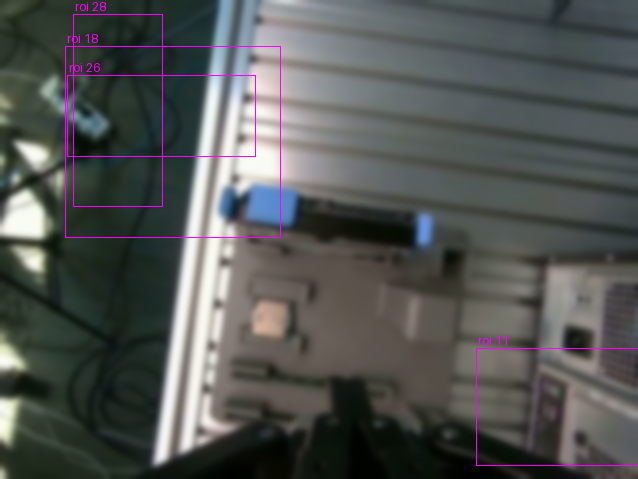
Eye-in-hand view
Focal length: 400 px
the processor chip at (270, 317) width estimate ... 3.6 cm
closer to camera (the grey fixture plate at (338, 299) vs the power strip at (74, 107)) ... the grey fixture plate
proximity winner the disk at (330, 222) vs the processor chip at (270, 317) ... the disk
